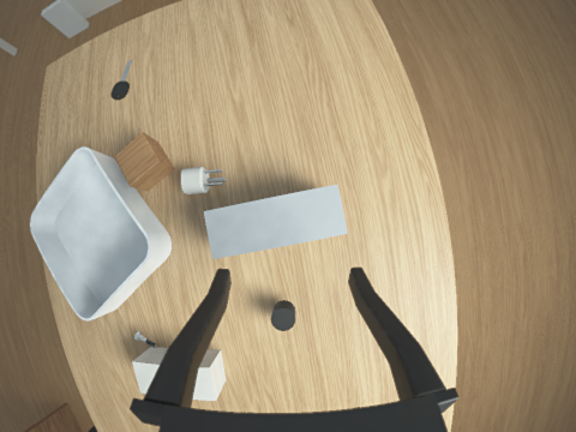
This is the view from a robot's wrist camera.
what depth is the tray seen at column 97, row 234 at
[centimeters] 27.5
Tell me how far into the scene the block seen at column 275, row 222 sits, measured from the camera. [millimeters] 218
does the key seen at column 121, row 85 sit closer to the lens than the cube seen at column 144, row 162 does no
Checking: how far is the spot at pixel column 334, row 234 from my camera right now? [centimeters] 21.7
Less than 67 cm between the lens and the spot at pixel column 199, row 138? yes
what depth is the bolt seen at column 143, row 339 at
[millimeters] 263
